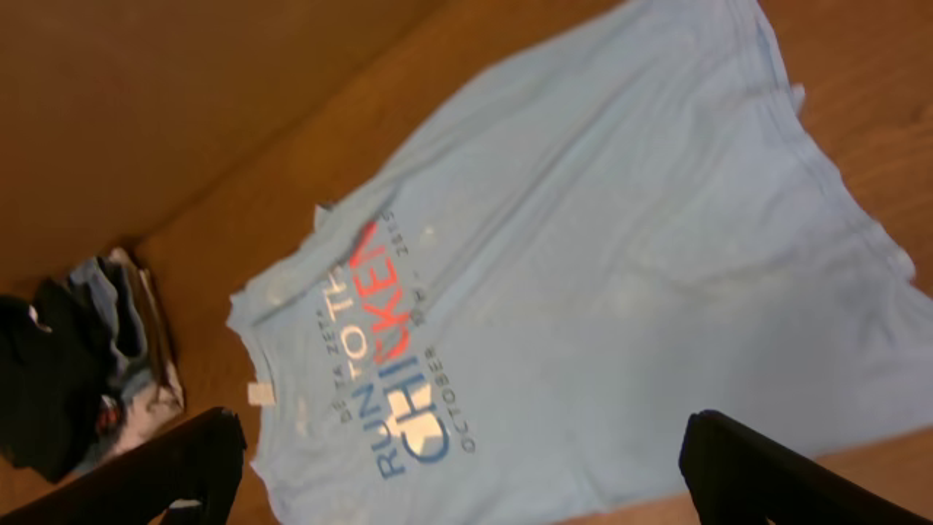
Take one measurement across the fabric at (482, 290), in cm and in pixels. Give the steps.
Physical span ≈ 67.7 cm
Opposite edges: (249, 352), (849, 195)
Span in the image = √((849 − 249)² + (352 − 195)²) = 620 px
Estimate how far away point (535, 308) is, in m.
0.487
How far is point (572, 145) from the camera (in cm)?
48.9
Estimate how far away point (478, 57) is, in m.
0.544
